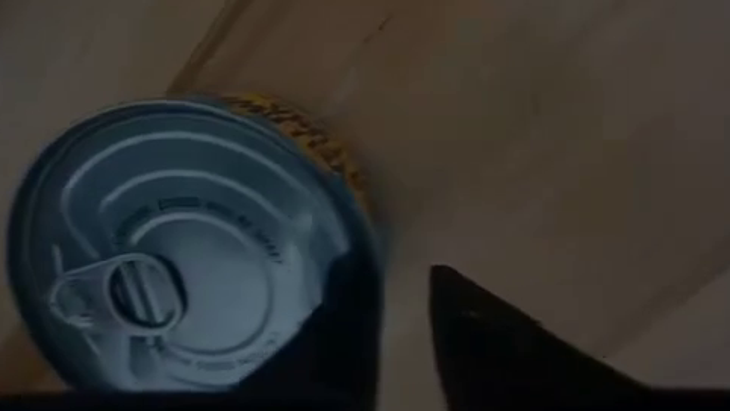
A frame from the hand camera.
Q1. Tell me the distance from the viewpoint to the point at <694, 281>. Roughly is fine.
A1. 12 cm

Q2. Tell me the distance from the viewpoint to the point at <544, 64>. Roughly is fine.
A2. 11 cm

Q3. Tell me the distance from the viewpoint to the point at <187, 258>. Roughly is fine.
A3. 10 cm

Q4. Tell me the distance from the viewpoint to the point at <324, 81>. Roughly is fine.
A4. 11 cm

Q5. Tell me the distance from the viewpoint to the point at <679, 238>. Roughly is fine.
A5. 12 cm

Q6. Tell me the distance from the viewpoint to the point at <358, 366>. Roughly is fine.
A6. 7 cm

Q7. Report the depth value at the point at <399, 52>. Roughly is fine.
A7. 11 cm

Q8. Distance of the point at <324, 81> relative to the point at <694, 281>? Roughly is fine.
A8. 10 cm

